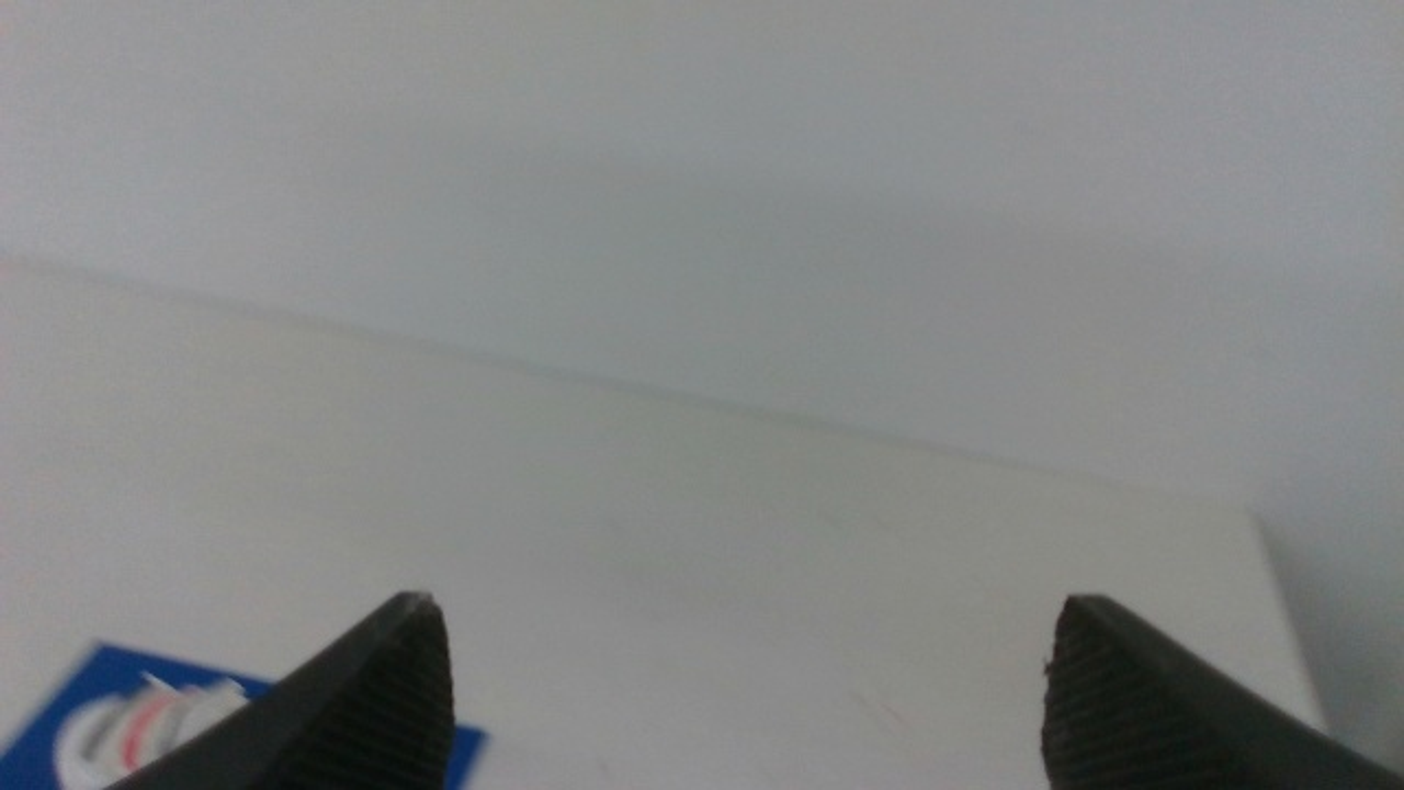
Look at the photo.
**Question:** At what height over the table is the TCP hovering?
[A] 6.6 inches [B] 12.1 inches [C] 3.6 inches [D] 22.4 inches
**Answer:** B

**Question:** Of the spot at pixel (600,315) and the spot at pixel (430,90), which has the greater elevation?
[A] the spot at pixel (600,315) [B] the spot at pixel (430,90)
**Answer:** B

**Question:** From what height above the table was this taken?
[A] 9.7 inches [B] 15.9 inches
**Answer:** B

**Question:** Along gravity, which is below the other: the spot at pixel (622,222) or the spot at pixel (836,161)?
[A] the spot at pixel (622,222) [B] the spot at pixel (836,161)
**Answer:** A

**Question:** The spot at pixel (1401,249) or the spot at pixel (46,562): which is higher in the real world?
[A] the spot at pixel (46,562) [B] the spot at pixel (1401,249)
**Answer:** B

